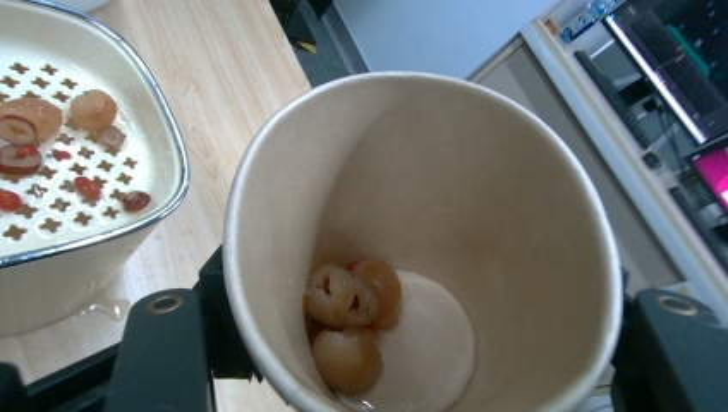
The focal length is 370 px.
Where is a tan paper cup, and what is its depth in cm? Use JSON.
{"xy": [402, 169], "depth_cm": 12.1}
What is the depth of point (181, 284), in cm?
29.5
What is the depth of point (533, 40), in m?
1.256
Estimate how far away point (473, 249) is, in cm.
12.7
